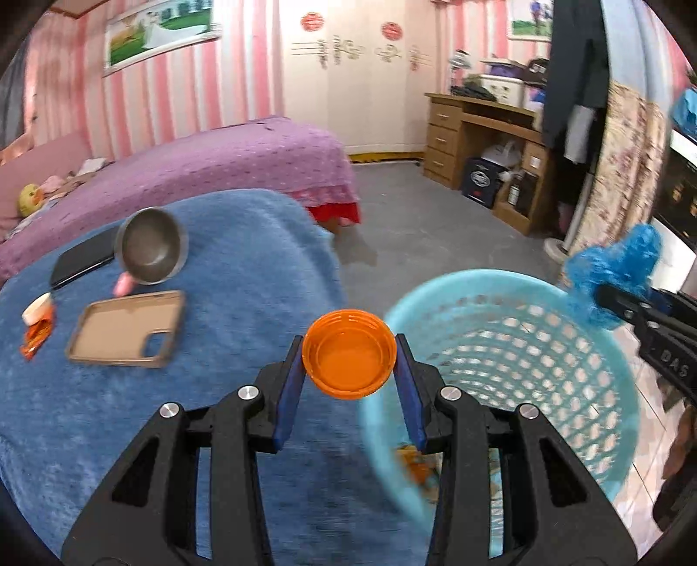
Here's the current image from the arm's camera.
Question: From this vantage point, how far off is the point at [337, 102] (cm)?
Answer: about 199.5cm

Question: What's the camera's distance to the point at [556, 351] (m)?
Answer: about 0.221m

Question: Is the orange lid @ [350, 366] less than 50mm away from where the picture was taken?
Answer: nope

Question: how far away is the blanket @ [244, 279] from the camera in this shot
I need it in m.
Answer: about 0.231m

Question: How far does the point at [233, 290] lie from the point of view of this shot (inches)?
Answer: about 8.6in

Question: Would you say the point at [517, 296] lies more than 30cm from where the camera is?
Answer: nope

